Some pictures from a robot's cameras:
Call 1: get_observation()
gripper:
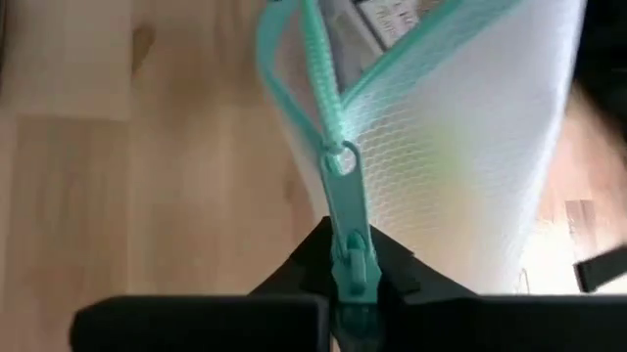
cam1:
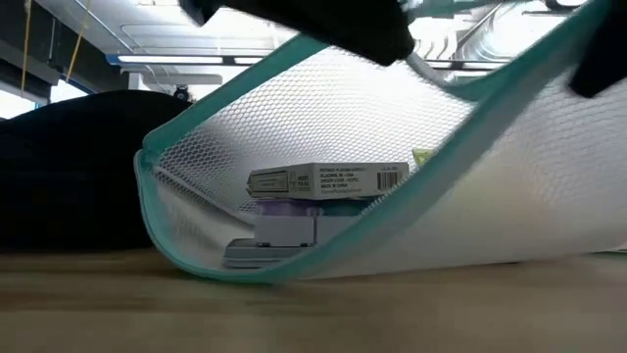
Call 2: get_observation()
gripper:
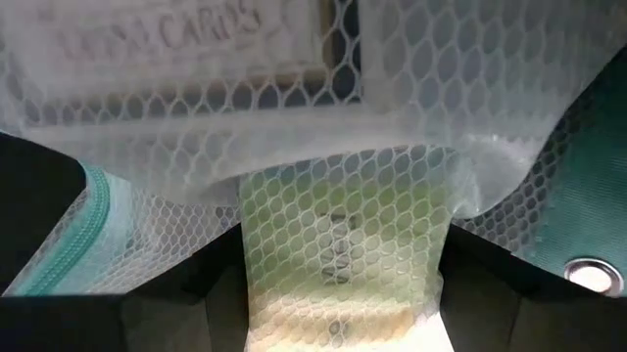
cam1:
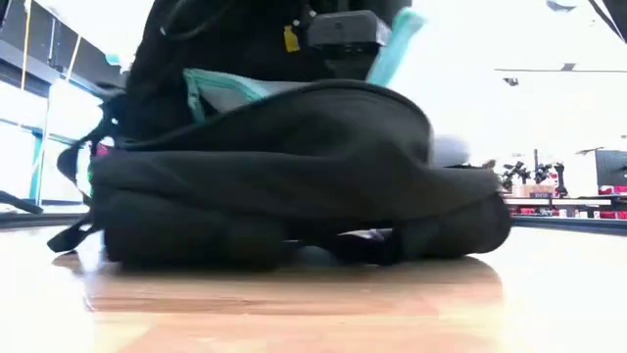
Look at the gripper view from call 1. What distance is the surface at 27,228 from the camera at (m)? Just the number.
0.14

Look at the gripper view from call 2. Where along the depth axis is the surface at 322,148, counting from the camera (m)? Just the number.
0.08

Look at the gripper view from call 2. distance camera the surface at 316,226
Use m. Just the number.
0.08

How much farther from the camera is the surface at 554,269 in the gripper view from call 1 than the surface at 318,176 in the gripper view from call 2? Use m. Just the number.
0.19

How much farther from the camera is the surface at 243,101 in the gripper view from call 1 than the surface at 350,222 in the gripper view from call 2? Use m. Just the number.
0.10

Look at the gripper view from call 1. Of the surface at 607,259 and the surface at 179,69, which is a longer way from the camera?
surface at 607,259

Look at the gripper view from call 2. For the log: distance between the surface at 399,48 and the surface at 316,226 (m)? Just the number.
0.05

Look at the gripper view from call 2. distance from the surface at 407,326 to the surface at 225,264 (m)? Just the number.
0.05

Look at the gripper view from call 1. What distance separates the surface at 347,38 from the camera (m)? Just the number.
0.19

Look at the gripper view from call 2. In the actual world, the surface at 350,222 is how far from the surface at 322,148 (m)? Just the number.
0.02

